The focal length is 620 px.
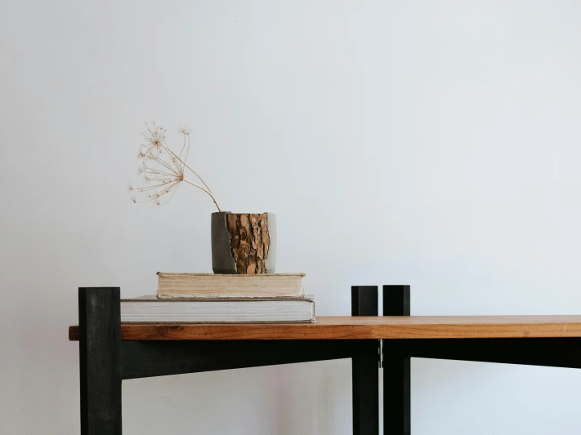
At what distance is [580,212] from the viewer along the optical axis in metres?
1.49

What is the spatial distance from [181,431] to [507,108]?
1.05 m

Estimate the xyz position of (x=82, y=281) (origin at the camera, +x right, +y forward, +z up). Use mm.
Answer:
(-442, 1331, -137)

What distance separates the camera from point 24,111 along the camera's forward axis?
1335 millimetres

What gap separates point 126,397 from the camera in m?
1.33

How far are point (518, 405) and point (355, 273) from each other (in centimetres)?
50

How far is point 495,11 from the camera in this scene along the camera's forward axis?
152cm

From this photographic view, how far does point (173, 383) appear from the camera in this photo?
135 cm

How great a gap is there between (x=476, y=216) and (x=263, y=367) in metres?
0.60

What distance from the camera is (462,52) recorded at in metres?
1.50

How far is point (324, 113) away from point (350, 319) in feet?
2.07

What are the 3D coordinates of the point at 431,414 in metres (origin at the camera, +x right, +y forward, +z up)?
(0.32, 1.44, -0.45)

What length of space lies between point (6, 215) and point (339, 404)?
0.83 metres

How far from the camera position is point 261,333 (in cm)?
75

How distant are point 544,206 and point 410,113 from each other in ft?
1.28

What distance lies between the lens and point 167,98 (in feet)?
4.55

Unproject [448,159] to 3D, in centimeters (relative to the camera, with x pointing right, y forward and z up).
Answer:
(37, 147, 14)

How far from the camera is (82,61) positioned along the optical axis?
1.36 metres
